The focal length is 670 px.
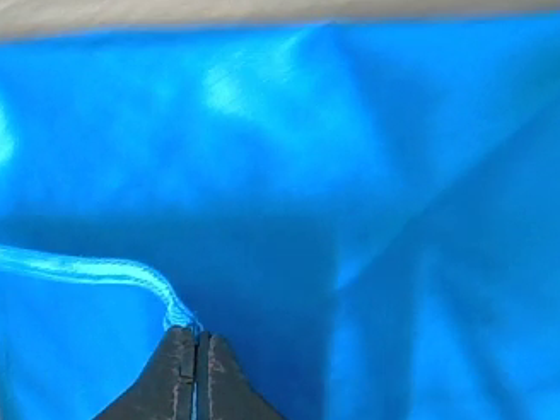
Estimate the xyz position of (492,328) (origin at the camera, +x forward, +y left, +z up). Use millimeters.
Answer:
(178, -55, -31)

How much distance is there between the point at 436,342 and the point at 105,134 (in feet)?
0.423

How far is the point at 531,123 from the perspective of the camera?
0.166 m

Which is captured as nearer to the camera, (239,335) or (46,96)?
(239,335)

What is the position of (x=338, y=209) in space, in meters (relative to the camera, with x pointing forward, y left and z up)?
(0.193, -0.016, 0.000)

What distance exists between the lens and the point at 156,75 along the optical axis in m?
0.215

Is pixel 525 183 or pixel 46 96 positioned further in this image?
pixel 46 96

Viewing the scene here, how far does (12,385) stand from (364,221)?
0.186m

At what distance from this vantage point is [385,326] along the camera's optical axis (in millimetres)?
192

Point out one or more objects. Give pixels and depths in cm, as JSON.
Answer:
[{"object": "napkin", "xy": [431, 202], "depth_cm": 18.0}]

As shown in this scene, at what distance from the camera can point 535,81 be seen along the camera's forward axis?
6.43 inches

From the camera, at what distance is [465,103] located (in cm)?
17.1

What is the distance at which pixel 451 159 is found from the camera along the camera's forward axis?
0.176m

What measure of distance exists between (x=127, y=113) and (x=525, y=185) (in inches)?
4.96

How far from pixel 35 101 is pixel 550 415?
195 millimetres

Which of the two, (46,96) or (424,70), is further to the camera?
(46,96)

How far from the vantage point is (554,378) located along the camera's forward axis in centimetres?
17.2

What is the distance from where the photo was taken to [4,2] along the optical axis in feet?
0.818
